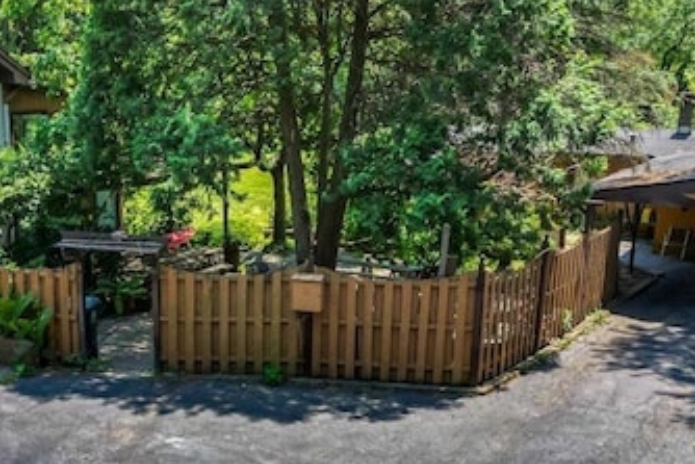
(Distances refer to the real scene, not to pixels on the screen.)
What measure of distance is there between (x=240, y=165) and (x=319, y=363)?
561 centimetres

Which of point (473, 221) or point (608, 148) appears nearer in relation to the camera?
point (473, 221)

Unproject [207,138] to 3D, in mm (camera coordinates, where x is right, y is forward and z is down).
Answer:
(-2101, 13208, -1387)

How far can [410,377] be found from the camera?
1189cm

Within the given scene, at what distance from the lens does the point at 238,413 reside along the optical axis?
412 inches

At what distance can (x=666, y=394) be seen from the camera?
11.9m

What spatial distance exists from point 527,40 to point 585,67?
378cm

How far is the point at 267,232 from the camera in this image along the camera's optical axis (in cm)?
2513

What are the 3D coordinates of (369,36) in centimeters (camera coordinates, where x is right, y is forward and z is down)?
(34, 1529, -326)

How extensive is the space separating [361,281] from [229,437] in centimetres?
311

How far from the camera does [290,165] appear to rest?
51.8ft

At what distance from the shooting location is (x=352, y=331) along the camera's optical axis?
1187cm

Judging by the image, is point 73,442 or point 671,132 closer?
point 73,442

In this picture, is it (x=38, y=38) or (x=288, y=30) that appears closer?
(x=288, y=30)

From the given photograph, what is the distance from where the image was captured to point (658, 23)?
38516mm

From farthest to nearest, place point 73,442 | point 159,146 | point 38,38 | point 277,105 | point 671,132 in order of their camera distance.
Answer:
point 671,132, point 38,38, point 277,105, point 159,146, point 73,442

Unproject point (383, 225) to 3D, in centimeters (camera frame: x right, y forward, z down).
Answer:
(56, 1414, -9)

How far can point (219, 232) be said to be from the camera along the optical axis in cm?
2324

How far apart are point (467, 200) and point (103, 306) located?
7053 millimetres

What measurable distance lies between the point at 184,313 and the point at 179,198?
6806mm

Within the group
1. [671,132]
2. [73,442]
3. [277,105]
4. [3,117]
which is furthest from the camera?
[671,132]

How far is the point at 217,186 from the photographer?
559 inches

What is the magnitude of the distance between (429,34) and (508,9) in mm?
1224
